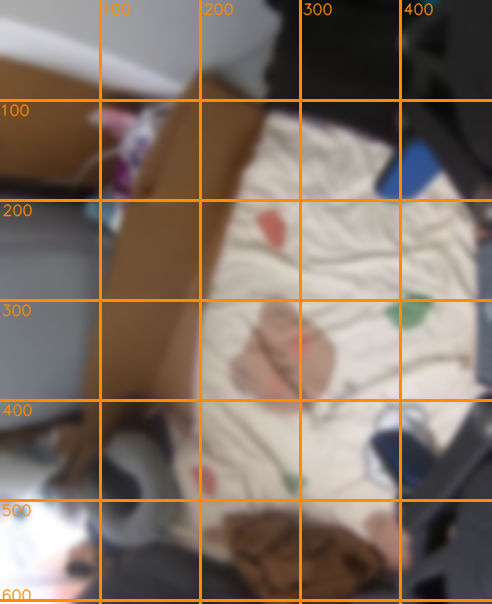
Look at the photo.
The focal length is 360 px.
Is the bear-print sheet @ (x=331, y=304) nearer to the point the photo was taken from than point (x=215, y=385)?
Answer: Yes
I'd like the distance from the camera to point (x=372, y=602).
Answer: It's about 0.490 m away.
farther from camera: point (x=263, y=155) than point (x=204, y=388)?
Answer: No
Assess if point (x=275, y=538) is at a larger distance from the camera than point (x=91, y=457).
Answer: No
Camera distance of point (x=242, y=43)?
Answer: It's 0.569 m away.
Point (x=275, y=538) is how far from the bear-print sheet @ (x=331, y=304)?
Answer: About 0.488 m.
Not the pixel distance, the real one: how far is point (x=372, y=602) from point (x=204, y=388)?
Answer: ~0.592 m
